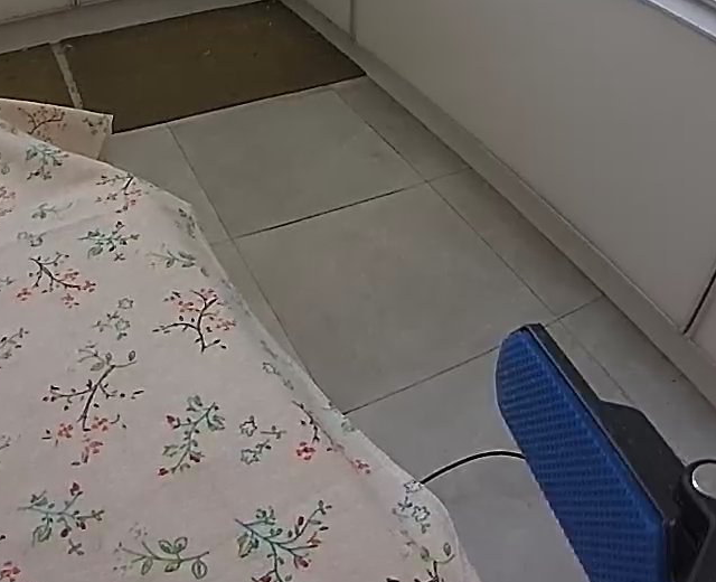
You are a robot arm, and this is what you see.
How far would I have to move to get from the cloth at (122,472) to the surface at (50,495) in a straight line? approx. 4.0 cm
How far would I have to move to get from the surface at (489,363) to the surface at (530,561) in a straight line? approx. 23.8 cm
How far would I have to move to get from the surface at (11,423) to the surface at (677,131) in a straight line? approx. 59.6 cm
